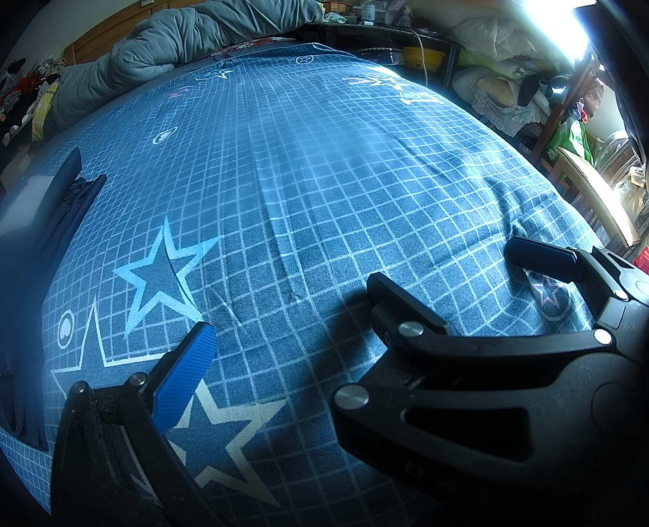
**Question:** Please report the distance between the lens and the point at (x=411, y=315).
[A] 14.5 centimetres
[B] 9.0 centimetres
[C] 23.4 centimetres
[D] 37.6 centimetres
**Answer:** [B]

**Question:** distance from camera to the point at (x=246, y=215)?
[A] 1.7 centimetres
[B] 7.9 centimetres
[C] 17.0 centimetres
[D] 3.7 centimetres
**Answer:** [C]

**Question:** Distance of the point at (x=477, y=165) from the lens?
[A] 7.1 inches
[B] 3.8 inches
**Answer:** [A]

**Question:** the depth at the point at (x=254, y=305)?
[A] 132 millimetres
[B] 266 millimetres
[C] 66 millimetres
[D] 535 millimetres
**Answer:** [A]

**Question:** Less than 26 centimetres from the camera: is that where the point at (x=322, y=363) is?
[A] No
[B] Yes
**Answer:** [B]

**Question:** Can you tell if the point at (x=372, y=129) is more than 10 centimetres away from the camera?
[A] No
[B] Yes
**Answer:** [B]

